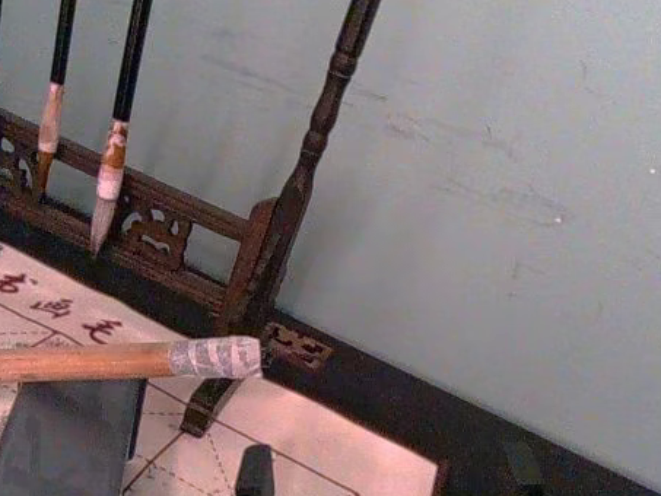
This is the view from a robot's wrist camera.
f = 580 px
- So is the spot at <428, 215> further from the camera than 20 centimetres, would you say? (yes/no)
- yes
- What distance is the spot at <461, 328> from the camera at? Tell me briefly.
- Looks like 42.0 centimetres.
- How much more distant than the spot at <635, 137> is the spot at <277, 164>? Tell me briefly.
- Around 8.2 centimetres deeper.
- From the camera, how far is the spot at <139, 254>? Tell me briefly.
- About 34.6 centimetres.
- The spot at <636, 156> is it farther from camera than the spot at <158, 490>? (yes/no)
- yes
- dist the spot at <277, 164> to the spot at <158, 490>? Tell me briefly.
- Roughly 24.1 centimetres.
